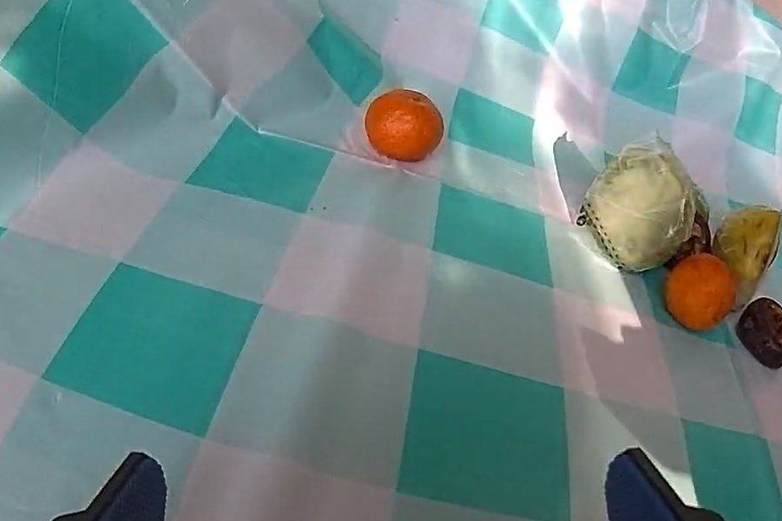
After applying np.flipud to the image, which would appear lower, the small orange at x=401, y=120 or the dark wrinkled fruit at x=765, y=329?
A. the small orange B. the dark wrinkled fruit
A
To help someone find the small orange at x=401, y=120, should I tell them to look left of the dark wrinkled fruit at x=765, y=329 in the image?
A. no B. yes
B
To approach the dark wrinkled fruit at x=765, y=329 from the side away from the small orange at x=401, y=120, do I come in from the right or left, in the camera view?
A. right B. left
A
